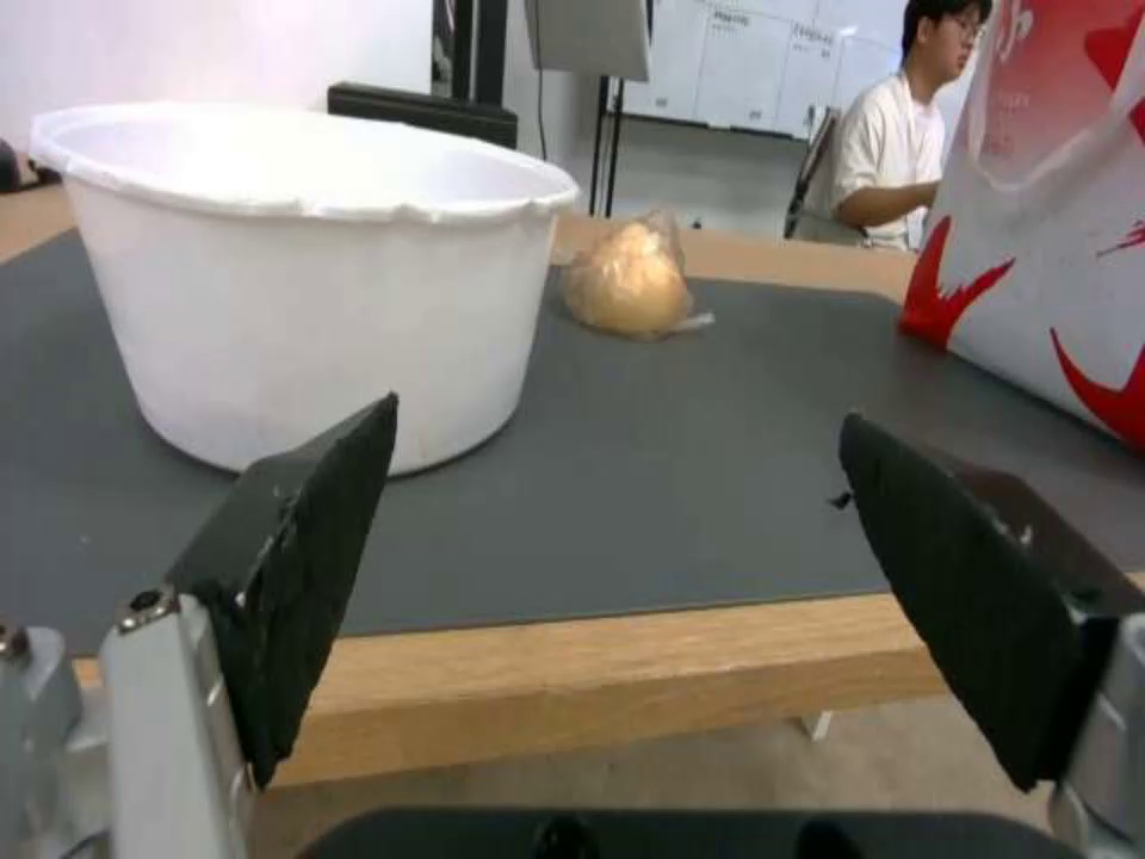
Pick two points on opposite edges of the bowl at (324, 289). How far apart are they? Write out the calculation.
True size ≈ 18.8 cm
Edges: (97, 284), (542, 294)
Size in the image = √((542 - 97)² + (294 - 284)²) = 445 px
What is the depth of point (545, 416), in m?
0.354
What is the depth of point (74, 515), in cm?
22.8
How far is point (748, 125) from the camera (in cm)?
285.1
